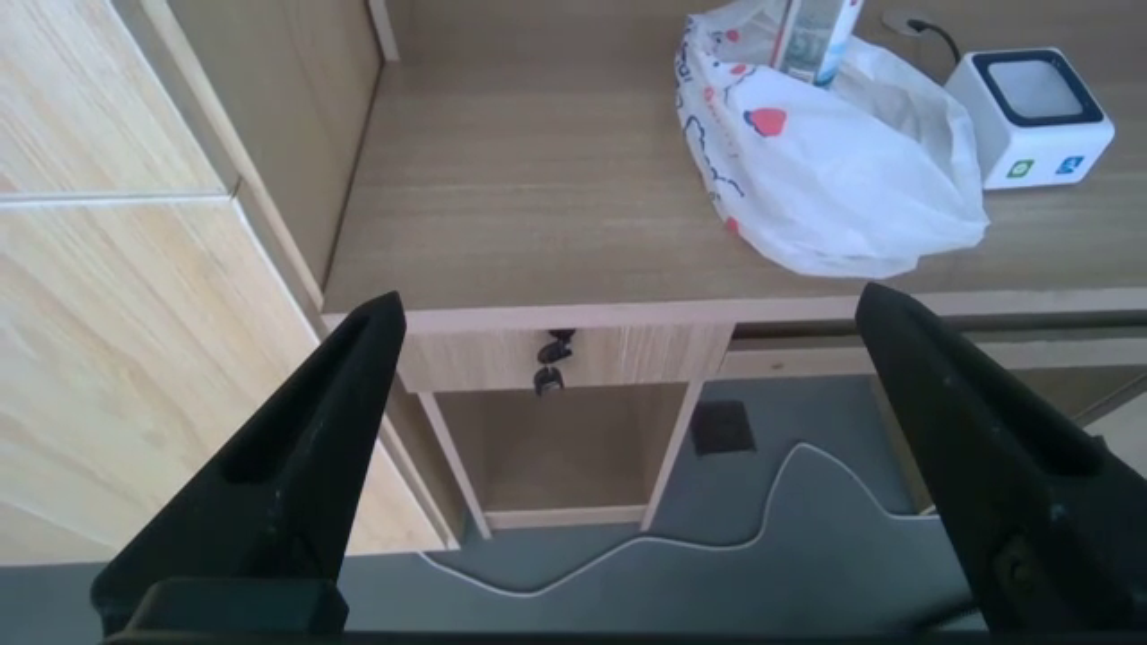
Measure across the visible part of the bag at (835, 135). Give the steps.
Physical size ~ 24.1 cm
Edge pixels: (694, 157), (967, 115)
Apparent size = sqrt((967 - 694)**2 + (157 - 115)**2) = 276 px
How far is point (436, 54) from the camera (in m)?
0.622
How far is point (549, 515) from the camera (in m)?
0.962
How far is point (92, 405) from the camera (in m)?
0.531
